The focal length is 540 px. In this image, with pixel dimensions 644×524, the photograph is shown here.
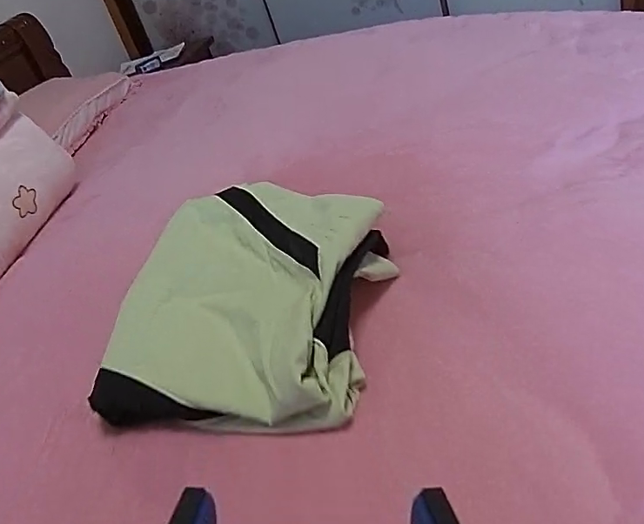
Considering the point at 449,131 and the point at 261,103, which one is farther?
the point at 261,103

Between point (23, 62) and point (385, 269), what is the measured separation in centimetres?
165.4

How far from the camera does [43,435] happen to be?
522 millimetres

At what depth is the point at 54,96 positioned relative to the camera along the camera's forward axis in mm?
1436

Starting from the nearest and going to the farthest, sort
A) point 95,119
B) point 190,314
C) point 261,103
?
point 190,314
point 261,103
point 95,119

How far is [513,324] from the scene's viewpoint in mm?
475

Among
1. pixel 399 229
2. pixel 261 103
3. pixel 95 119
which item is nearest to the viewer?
pixel 399 229

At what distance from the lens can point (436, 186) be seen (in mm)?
689

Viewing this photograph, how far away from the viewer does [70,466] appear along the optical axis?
18.72 inches

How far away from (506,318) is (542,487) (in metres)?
0.177

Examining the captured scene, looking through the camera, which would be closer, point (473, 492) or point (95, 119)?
point (473, 492)

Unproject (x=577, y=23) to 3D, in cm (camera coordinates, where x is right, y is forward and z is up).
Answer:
(62.7, 113.3, 62.4)

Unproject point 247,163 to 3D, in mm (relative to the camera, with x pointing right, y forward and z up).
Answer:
(-127, 908, 173)

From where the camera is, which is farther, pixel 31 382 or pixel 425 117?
pixel 425 117

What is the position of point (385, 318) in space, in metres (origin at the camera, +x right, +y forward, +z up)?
(0.063, 0.525, -0.055)

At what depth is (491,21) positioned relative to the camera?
124.6cm

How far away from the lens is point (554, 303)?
18.88 inches

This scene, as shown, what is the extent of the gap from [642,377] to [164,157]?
944 mm

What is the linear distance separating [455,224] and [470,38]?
75.6 centimetres

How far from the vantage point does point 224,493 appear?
0.410 metres

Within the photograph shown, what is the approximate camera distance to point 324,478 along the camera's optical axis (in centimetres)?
39.9

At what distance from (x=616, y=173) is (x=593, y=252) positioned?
0.177 meters

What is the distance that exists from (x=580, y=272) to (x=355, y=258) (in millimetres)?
232
